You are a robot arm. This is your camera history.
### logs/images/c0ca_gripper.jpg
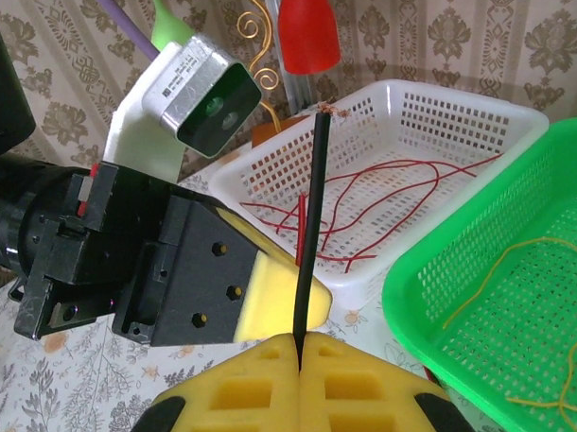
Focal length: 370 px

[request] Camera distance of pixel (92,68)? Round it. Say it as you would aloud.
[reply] Sixty centimetres
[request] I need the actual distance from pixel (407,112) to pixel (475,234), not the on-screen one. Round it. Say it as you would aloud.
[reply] Twenty-eight centimetres
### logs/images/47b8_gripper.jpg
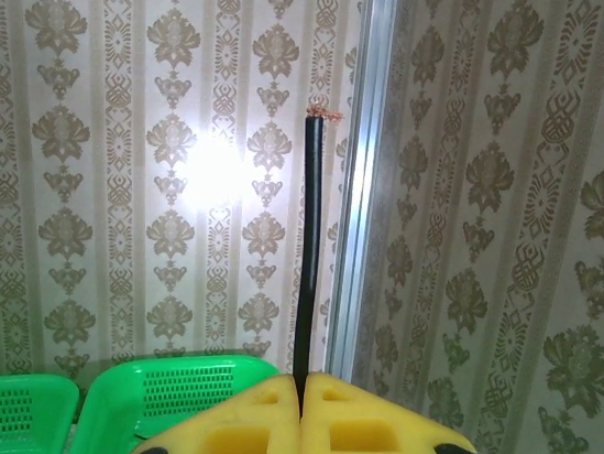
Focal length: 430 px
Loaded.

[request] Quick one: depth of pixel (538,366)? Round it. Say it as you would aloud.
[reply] Thirty-eight centimetres
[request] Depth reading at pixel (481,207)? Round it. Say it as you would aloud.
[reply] Forty-five centimetres
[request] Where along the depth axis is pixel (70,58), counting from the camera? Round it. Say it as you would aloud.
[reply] Fifty-four centimetres
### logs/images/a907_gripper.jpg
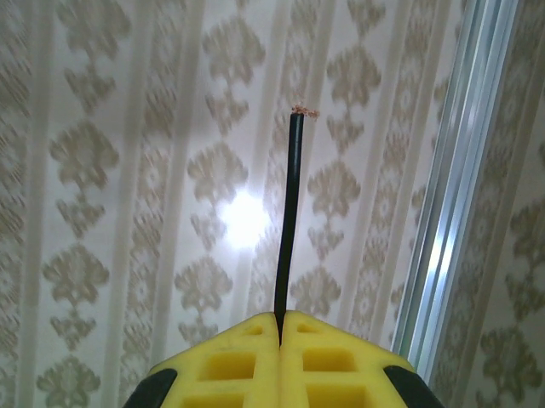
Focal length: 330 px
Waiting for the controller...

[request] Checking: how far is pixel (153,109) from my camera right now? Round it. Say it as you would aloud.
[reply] Thirty-five centimetres
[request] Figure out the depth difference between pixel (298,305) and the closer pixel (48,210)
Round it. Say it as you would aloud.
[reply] Seven centimetres
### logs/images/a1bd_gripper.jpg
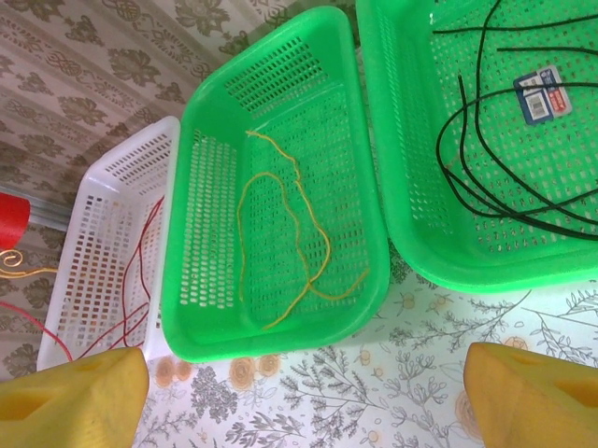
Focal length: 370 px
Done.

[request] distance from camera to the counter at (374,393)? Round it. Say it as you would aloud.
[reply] Thirty-four centimetres
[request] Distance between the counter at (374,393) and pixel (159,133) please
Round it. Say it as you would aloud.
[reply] Forty-five centimetres
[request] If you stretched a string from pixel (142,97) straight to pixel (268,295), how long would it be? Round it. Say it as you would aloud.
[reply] Thirty-eight centimetres
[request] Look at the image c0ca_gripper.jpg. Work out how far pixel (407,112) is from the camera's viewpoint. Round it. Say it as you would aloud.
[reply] Fifty-seven centimetres
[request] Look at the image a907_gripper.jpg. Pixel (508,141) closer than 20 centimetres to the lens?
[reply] No
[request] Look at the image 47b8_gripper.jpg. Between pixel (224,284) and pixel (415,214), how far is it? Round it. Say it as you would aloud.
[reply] Thirty-one centimetres
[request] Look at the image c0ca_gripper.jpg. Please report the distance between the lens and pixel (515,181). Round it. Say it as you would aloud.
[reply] Thirty-eight centimetres
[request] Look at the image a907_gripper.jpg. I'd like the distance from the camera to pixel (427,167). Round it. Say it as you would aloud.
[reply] Forty-two centimetres
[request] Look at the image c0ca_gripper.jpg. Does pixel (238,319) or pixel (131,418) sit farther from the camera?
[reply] Pixel (131,418)
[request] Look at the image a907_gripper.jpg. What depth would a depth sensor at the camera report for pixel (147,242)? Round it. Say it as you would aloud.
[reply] Thirty-eight centimetres
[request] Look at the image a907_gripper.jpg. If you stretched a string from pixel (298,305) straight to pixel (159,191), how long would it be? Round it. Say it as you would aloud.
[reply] Twenty-two centimetres
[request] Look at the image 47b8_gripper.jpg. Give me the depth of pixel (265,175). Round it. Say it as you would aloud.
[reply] Sixty-five centimetres
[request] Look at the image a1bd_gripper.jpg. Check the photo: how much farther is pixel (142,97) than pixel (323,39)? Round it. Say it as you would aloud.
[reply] Fifteen centimetres
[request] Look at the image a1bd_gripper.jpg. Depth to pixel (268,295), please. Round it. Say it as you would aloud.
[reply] Forty-four centimetres
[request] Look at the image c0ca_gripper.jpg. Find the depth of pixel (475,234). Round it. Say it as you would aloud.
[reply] Thirty-six centimetres
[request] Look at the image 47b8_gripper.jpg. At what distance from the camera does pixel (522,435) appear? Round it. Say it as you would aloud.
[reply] Forty centimetres
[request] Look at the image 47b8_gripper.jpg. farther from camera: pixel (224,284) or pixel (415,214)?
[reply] Pixel (224,284)
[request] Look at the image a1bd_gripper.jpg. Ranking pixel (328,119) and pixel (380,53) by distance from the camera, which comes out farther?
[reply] Pixel (328,119)
